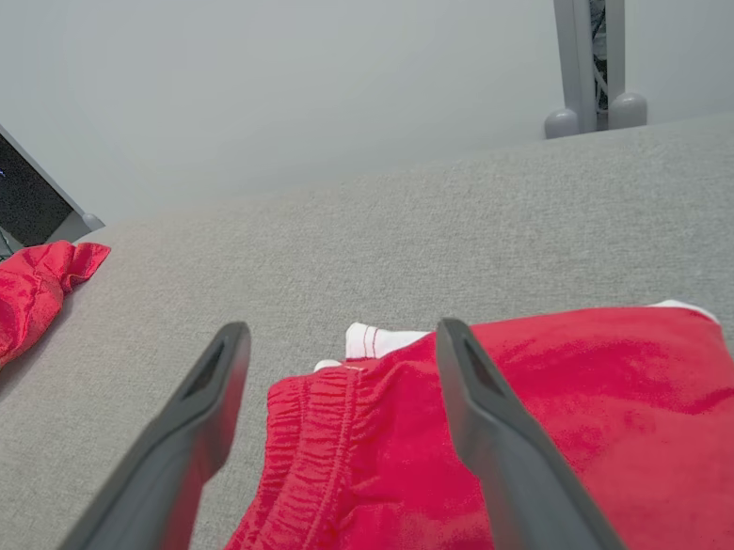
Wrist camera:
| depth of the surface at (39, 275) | 40.9 cm |
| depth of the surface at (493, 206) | 30.2 cm |
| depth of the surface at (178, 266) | 39.4 cm |
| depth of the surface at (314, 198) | 40.2 cm |
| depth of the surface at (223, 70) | 64.7 cm |
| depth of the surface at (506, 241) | 27.3 cm |
